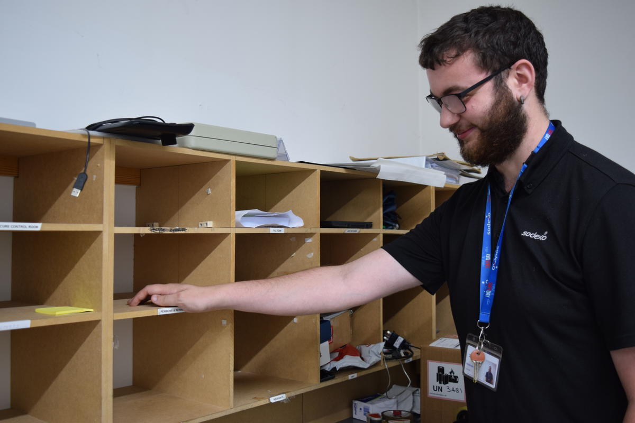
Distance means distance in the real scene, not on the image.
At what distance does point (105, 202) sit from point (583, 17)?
3111mm

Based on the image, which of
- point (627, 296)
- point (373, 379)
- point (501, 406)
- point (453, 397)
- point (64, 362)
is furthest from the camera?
point (373, 379)

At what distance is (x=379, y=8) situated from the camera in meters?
3.55

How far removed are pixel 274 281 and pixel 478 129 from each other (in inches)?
29.4

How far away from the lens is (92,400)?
1.51 m

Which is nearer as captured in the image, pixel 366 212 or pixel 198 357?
pixel 198 357

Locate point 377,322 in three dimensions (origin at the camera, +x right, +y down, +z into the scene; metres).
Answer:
(0.28, 0.52, 2.55)

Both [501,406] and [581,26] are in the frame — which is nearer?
[501,406]

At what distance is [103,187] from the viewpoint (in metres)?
1.48

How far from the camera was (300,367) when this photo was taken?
85.7 inches

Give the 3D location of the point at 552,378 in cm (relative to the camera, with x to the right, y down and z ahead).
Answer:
(52, 37, 119)

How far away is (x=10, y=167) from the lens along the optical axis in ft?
5.81

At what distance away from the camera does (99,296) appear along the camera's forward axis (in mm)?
1499

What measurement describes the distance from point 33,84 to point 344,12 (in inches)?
75.7

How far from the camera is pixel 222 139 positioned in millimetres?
1754

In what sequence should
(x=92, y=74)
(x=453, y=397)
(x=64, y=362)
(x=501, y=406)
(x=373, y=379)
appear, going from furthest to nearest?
(x=373, y=379), (x=453, y=397), (x=92, y=74), (x=64, y=362), (x=501, y=406)

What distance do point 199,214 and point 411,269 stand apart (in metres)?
0.77

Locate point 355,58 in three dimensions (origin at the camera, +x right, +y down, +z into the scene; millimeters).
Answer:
(230, -933, 3297)

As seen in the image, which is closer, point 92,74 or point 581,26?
point 92,74

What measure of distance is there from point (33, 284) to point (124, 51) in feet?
3.22

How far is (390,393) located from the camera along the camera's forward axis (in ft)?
9.73

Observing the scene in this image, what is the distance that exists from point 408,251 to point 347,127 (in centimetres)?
172

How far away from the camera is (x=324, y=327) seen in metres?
2.34
